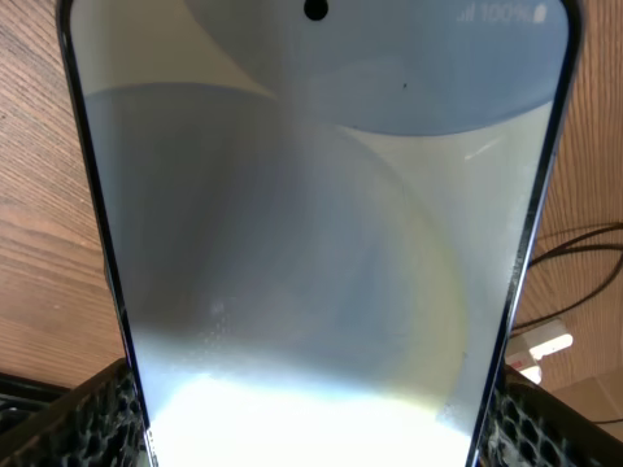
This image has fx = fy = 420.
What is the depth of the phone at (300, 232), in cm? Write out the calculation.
Physical span ≈ 7.5 cm
Edge pixels: (100, 232), (535, 232)
Apparent span = 535 - 100 = 435 px
Depth = focal length * physical span / apparent span = 420 * 7.5 / 435 = 7.2 cm
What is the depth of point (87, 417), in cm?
7.0
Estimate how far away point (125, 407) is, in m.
0.082
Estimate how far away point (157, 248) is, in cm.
7.5
